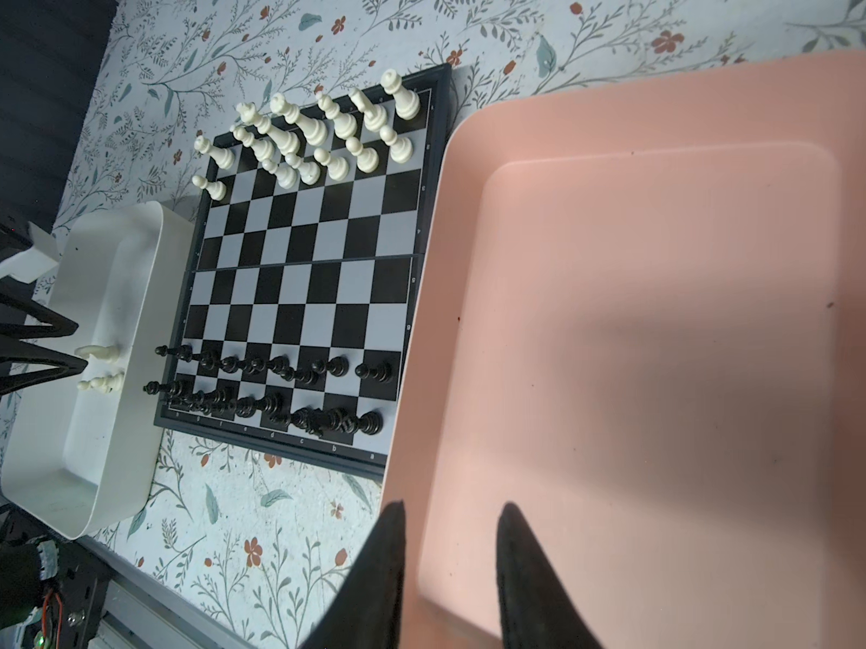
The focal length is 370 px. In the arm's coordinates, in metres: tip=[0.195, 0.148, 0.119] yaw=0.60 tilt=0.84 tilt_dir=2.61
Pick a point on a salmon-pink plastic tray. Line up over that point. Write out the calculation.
Salmon-pink plastic tray: at (670, 366)
Going straight down, the gripper lands at: (537, 472)
Error right in the picture ≈ 0.066 m
Error up in the picture ≈ 0.047 m
Picture right, in the arm's axes = (cos(yaw), sin(yaw)) = (cos(0.60), sin(0.60)) = (0.825, 0.565)
Picture up, in the arm's axes = (-sin(yaw), cos(yaw)) = (-0.565, 0.825)
Move = error right · picture right + error up · picture up = 0.066 · (0.825, 0.565) + 0.047 · (-0.565, 0.825) = (0.028, 0.076) m
New position = tip + move = (0.195, 0.148) + (0.028, 0.076) = (0.223, 0.224) m
Distance to move = √(0.028² + 0.076²) = 0.081 m
Lined up before the move (within 0.02 m)? 0.081 ≥ 0.02, so no
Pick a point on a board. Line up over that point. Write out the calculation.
Board: at (306, 258)
Going straight down, the gripper lands at: (537, 472)
Error right in the picture ≈ -0.152 m
Error up in the picture ≈ 0.132 m
Picture right, in the arm's axes = (cos(yaw), sin(yaw)) = (cos(0.60), sin(0.60)) = (0.825, 0.565)
Picture up, in the arm's axes = (-sin(yaw), cos(yaw)) = (-0.565, 0.825)
Move = error right · picture right + error up · picture up = -0.152 · (0.825, 0.565) + 0.132 · (-0.565, 0.825) = (-0.200, 0.023) m
New position = tip + move = (0.195, 0.148) + (-0.200, 0.023) = (-0.005, 0.171) m
Distance to move = √((-0.200)² + 0.023²) = 0.201 m
Lined up before the move (within 0.02 m)? 0.201 ≥ 0.02, so no
